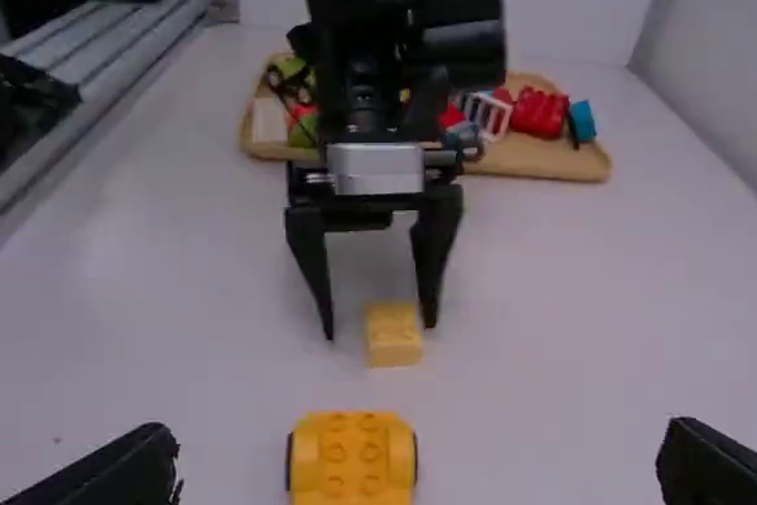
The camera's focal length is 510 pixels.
Q: With y measured upward from the image's bottom edge, which of the yellow car or the pale yellow block near (x=394, y=325) comes first when sorting by y ascending?
A: the yellow car
Q: As the wrist camera sees it, which direction, left or right, brings the gripper toward contact with the dark wheel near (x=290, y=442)?
A: left
